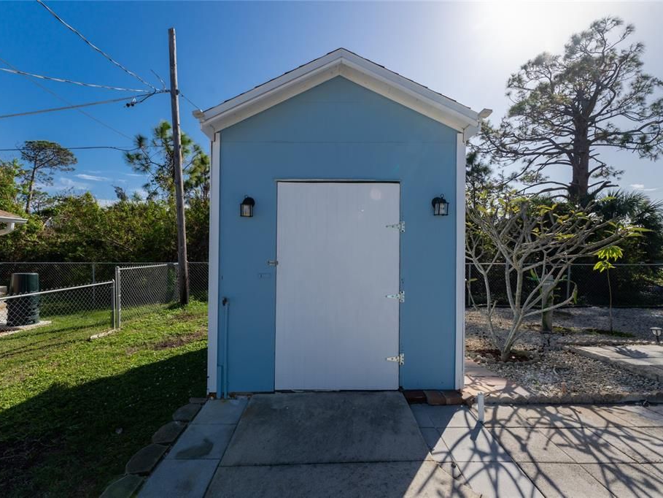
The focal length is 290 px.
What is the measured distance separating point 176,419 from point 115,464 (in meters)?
0.58

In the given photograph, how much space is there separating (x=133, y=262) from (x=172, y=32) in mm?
6910

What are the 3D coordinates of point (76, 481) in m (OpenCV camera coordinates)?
(-1.80, 1.63, 2.05)

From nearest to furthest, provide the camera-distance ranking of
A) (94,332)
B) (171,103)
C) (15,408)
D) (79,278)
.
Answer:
(15,408)
(94,332)
(171,103)
(79,278)

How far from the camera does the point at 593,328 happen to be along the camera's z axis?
660 centimetres

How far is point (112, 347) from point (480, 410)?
17.9ft

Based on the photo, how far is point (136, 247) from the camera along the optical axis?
10036 millimetres

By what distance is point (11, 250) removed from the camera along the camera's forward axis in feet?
33.1

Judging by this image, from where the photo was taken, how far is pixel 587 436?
8.45 feet

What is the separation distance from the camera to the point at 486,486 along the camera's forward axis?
2.02 meters

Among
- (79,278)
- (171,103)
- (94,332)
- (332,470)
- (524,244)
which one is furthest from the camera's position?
(79,278)

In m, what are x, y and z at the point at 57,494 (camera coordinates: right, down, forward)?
(-1.82, 1.63, 1.94)

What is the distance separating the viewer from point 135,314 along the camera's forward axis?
23.0ft

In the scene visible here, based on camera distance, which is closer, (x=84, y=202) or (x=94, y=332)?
(x=94, y=332)

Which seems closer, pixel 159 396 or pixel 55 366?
pixel 159 396

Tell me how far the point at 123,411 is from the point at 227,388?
1018 millimetres

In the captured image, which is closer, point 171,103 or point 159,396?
point 159,396

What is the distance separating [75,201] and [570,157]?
60.9 ft

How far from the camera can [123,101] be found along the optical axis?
24.0 feet

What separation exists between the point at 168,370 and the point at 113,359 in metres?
1.09

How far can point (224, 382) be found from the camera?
321 cm

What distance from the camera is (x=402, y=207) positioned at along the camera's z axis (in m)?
3.27

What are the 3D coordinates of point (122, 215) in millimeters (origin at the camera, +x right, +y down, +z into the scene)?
(-7349, -1200, 10240)
